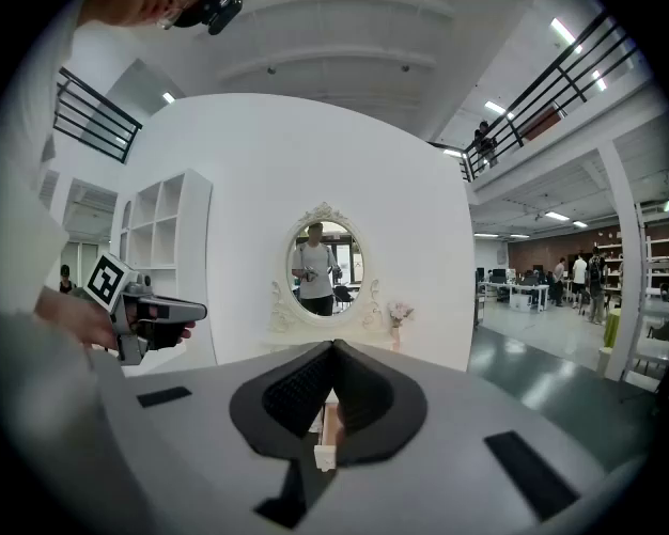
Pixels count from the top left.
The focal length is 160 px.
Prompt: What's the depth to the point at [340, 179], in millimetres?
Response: 913

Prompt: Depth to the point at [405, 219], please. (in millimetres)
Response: 907

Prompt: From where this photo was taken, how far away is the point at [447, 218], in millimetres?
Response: 913

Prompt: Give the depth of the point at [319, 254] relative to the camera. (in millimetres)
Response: 973

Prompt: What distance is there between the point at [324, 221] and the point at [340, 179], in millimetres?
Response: 282

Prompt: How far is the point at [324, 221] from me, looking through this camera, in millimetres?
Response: 921

